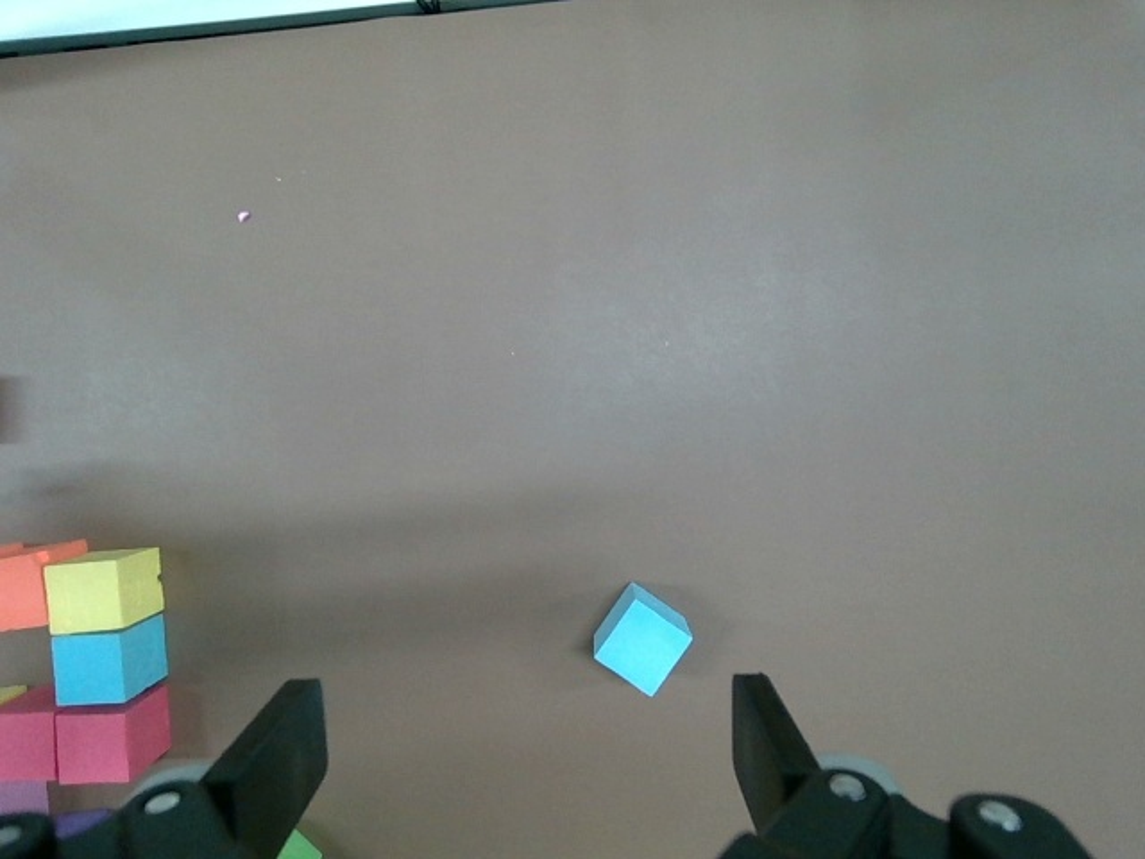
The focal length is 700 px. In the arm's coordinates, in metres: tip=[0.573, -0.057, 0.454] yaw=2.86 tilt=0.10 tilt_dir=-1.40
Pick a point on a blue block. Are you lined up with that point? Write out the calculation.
Blue block: pixel (641, 639)
Spot straight below the gripper: (581, 483)
Error right in the image ≈ 0.049 m
Error up in the image ≈ -0.122 m
Image right, in the arm's axes = (cos(yaw), sin(yaw)) = (cos(2.86), sin(2.86)) = (-0.961, 0.278)
Image up, in the arm's axes = (-sin(yaw), cos(yaw)) = (-0.278, -0.961)
Move = error right × image right + error up × image up = 0.049 × (-0.961, 0.278) + (-0.122) × (-0.278, -0.961) = (-0.013, 0.131) m
New position = tip + move = (0.573, -0.057) + (-0.013, 0.131) = (0.560, 0.074) m
Distance to move = √((-0.013)² + 0.131²) = 0.132 m
Lined up (within 0.02 m)? 0.132 ≥ 0.02, so no
